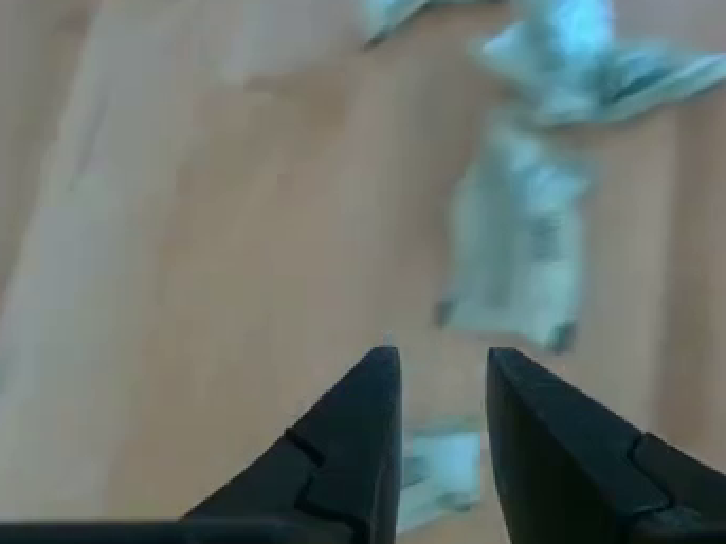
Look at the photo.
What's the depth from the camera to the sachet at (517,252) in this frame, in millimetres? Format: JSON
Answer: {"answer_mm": 165}
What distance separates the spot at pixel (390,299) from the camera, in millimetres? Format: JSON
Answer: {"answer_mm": 178}
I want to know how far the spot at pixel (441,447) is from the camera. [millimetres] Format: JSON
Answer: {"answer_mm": 161}
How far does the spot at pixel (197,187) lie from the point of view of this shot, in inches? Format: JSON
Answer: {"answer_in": 7.8}
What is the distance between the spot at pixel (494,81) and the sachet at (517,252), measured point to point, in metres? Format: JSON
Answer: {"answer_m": 0.053}
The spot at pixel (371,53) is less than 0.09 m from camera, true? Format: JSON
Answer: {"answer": false}
